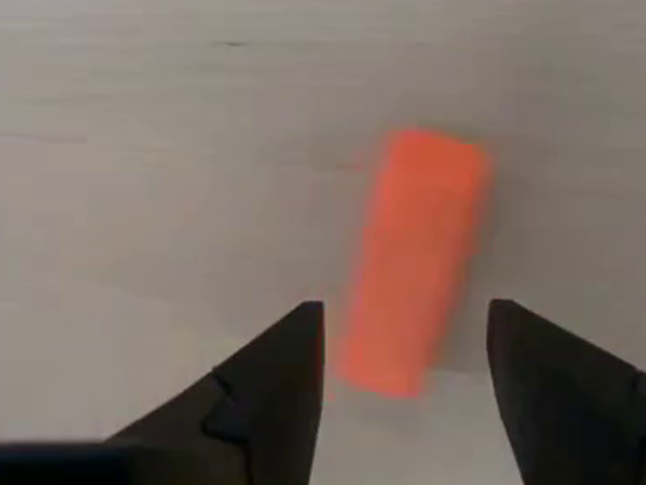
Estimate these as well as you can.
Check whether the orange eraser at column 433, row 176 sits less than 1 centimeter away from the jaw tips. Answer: No.
